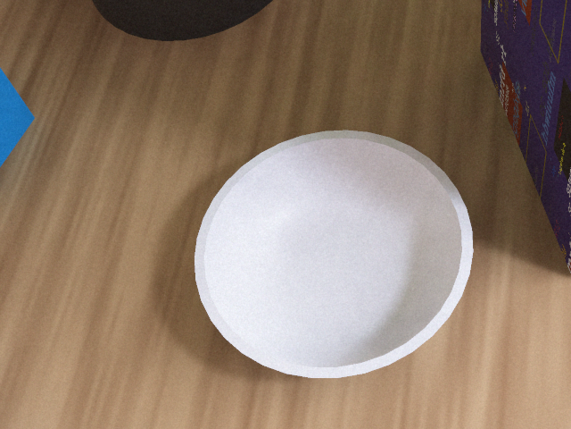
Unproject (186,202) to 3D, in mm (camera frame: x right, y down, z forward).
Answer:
(-33, -4, 297)

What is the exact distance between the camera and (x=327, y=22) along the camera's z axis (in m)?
0.327

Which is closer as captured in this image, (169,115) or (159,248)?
(159,248)

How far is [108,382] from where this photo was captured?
0.269 meters

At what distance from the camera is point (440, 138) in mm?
293

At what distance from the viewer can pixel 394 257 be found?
26.9 cm

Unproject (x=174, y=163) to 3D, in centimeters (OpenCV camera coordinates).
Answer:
(-3.8, -1.8, 30.7)

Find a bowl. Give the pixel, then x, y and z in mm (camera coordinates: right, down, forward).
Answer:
(334, 254), at (15, 12, 273)

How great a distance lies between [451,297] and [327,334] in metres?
0.041

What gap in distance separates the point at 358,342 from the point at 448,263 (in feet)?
0.113

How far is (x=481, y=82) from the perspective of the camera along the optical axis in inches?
11.86

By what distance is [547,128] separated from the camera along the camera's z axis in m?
0.245

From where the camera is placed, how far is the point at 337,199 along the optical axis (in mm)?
280

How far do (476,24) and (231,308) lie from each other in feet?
0.454

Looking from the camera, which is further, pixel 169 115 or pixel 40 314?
pixel 169 115

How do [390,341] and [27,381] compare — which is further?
[27,381]

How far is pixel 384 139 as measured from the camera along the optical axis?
26.9cm

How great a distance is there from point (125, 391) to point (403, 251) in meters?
0.094
